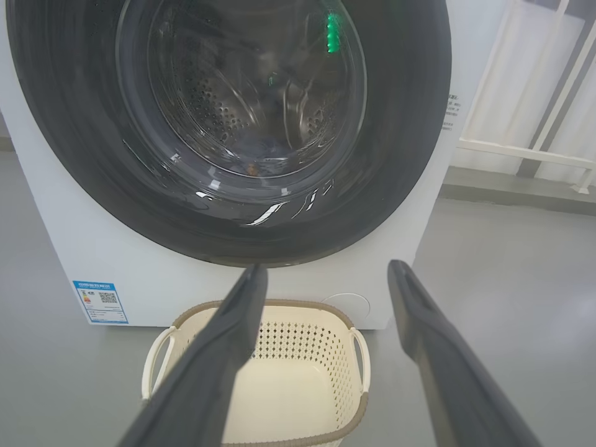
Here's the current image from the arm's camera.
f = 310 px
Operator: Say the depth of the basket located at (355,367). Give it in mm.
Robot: 431 mm
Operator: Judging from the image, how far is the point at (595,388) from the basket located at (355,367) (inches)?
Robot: 21.6 in
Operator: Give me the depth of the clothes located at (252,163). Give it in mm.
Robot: 440 mm
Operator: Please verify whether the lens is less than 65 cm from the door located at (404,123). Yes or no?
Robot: yes
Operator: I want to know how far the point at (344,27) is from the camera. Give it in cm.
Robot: 30.9 cm
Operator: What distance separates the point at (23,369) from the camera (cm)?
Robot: 53.1 cm
